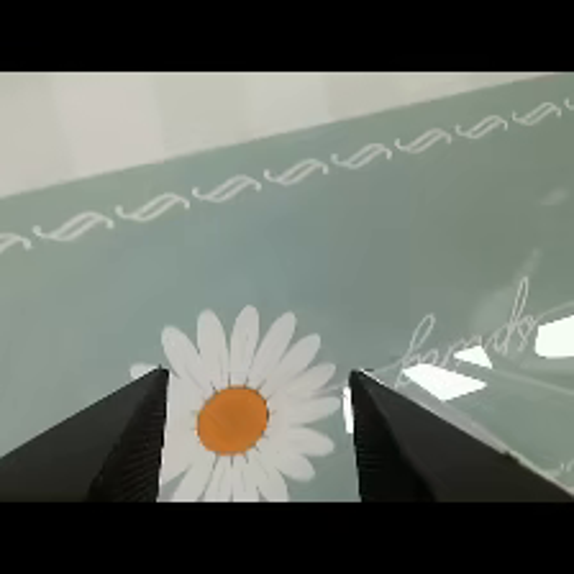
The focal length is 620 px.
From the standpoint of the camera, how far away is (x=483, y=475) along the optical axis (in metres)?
0.077

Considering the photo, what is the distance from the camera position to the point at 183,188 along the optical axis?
271 mm

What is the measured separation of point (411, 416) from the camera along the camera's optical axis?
0.095 metres

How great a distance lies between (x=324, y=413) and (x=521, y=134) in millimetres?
182

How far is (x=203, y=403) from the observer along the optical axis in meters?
0.301

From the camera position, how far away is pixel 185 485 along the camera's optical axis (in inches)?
12.21

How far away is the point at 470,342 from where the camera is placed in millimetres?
350

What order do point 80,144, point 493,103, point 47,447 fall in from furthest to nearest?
point 493,103 > point 80,144 > point 47,447

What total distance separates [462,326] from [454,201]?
72 millimetres

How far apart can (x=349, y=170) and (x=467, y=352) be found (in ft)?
0.429

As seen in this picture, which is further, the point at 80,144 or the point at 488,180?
the point at 488,180

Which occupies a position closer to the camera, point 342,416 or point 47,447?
point 47,447

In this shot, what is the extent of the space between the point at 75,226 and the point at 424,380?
0.670 feet

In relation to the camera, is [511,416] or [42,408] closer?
[42,408]

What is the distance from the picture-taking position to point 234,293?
0.292m

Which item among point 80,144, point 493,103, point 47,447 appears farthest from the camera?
point 493,103

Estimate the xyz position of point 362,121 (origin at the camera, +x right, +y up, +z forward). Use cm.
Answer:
(4.5, 8.3, 29.3)

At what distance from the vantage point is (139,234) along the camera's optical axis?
10.60 inches

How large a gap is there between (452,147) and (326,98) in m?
0.075

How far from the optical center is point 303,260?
30.0 cm

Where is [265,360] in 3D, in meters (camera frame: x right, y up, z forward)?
(-0.001, -0.031, 0.307)

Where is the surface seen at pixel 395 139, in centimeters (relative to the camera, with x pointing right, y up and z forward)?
(6.3, 7.7, 30.1)

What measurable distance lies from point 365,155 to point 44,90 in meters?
0.146
